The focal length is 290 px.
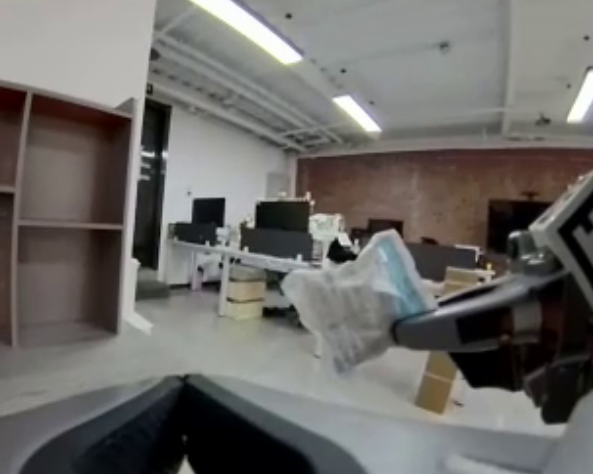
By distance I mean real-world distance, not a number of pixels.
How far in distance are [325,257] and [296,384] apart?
110.9 cm

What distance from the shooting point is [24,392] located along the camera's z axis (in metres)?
0.290

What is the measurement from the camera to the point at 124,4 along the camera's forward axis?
65.5 cm

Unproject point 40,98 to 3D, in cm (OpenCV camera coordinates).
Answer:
(-50.4, -30.6, 41.9)

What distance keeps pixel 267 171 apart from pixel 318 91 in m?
2.155

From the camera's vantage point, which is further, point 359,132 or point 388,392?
point 359,132

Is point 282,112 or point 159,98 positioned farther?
point 282,112

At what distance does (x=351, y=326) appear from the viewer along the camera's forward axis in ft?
0.787

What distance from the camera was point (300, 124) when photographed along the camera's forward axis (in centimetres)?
503.0

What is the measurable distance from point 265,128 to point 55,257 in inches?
195.70

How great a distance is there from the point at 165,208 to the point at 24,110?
3744 mm

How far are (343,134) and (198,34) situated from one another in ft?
11.818

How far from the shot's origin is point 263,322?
133.14 inches

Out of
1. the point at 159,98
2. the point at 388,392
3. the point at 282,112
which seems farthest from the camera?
the point at 282,112

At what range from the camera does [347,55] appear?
3.150 metres

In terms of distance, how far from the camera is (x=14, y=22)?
395mm

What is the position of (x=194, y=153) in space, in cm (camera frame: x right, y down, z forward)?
(-149.4, -130.8, 427.4)

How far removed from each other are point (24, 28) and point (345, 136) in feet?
18.718

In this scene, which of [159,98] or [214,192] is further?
[214,192]

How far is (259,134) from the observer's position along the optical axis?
17.191ft

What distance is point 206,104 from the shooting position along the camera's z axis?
3.966 metres

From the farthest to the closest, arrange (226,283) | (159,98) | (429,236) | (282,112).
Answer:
(429,236) → (282,112) → (159,98) → (226,283)

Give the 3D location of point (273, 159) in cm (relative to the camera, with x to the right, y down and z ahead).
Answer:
(-41.6, -153.5, 590.1)
